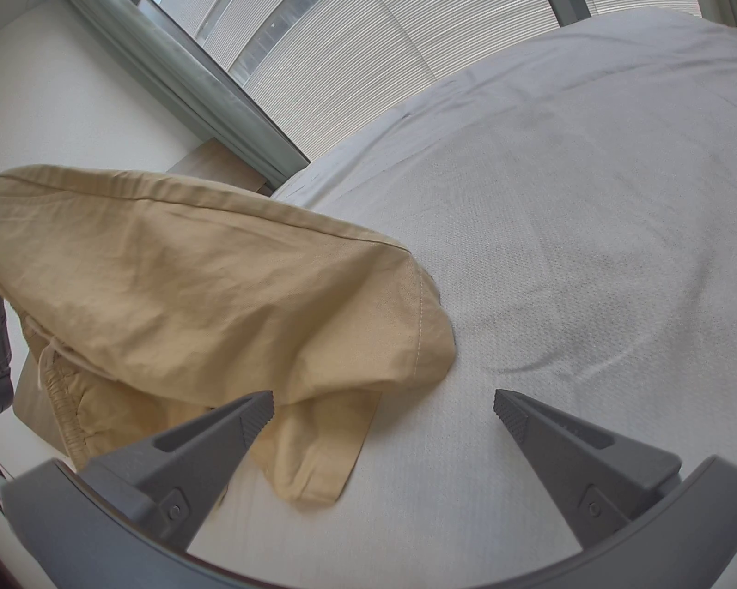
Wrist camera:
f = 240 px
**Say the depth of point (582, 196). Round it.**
~11 centimetres.

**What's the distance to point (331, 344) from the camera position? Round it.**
~12 centimetres.

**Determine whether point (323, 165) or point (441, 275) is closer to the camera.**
Point (441, 275).

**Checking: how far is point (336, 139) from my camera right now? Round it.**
~104 centimetres.

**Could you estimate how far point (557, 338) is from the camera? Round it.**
~9 centimetres.

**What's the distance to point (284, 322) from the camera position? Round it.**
~12 centimetres.

